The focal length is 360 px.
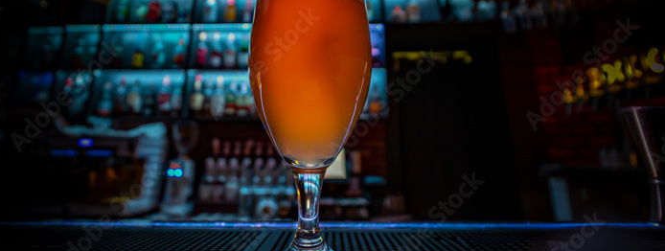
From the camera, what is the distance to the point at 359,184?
2.91m

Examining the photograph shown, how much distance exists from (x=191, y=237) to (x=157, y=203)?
2442 mm

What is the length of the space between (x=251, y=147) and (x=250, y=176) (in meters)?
0.28

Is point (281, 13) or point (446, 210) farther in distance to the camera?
point (446, 210)

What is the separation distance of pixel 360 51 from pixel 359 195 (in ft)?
7.84

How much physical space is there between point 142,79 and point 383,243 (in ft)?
11.1

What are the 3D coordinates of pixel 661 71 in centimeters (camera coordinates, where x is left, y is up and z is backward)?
(-235, 39, -267)

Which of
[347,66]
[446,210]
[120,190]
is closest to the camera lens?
[347,66]

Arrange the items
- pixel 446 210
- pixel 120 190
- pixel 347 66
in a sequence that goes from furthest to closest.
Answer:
pixel 446 210
pixel 120 190
pixel 347 66

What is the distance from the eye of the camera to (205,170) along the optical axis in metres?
2.92

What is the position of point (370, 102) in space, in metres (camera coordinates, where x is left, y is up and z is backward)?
(-0.32, 0.21, -3.15)

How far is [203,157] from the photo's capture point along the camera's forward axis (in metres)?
3.07

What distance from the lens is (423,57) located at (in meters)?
3.23

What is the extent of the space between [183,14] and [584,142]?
12.5 feet

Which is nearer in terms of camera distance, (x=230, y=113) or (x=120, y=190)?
(x=120, y=190)

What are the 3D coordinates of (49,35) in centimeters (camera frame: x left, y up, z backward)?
(274, 87, -336)

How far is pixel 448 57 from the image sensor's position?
10.6 ft

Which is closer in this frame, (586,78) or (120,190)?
(120,190)

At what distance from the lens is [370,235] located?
59cm

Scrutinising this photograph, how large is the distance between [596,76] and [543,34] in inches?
22.1

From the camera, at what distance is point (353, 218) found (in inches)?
103

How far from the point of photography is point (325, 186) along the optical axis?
282cm

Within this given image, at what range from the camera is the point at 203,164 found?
120 inches
